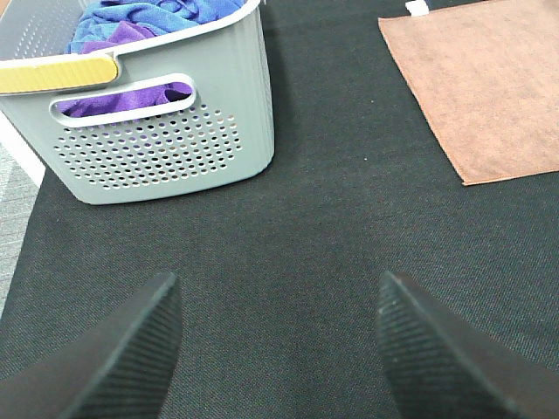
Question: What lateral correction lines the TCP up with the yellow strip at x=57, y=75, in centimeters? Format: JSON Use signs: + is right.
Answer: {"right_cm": -16.4}

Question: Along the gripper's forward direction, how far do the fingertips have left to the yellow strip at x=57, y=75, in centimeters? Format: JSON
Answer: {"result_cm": 24.1}

